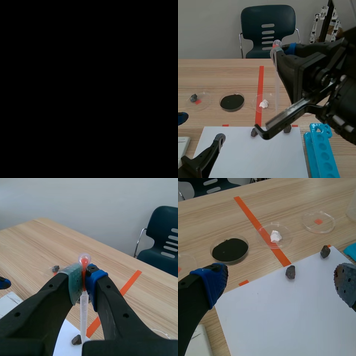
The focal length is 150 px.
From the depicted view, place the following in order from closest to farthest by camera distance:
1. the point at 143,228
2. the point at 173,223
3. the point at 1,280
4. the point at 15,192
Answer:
the point at 1,280, the point at 173,223, the point at 15,192, the point at 143,228

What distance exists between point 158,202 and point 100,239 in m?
0.515

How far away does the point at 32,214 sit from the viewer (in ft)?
3.632

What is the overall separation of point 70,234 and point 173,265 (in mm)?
802

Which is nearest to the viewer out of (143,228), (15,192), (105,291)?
(105,291)

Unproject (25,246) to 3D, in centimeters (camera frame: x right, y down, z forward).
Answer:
(-27.5, -9.0, 64.8)

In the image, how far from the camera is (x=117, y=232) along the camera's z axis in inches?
46.52

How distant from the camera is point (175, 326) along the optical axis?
38.8 cm

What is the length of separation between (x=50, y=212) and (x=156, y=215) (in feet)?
2.476

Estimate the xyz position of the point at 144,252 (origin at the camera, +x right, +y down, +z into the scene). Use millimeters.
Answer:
(451, -121, 1144)

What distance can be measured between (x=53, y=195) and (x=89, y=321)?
3.030ft

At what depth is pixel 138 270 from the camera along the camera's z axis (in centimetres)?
55.7

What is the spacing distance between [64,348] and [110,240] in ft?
3.330

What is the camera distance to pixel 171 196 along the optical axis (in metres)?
0.966

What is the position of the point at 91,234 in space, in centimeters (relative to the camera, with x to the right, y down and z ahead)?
(1.8, -27.1, 120.2)

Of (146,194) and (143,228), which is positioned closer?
(146,194)

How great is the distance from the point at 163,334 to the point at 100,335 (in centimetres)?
16.8

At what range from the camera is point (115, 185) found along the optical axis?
95.2cm

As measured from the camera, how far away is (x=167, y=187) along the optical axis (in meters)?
0.928

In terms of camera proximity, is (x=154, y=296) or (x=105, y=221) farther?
(x=105, y=221)

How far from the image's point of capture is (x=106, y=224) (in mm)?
1136

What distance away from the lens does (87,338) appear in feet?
1.185

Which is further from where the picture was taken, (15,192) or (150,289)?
(15,192)
